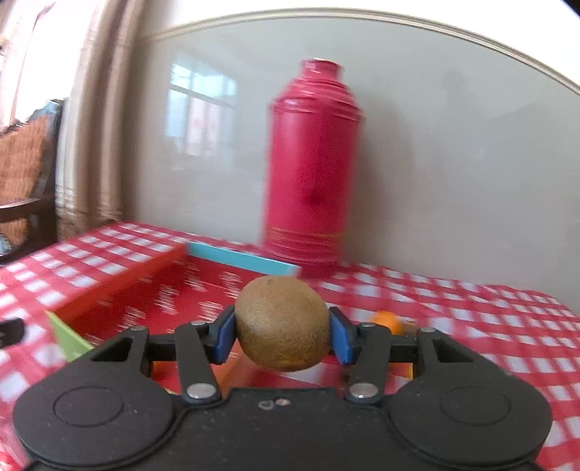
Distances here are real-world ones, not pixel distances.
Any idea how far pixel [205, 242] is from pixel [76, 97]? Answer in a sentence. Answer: The 3D distance between pixel [205, 242] and pixel [76, 97] comes to 53.5 centimetres.
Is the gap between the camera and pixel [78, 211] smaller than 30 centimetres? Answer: Nope.
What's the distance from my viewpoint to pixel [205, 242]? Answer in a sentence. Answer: Pixel [205, 242] appears at a camera distance of 54.4 centimetres.
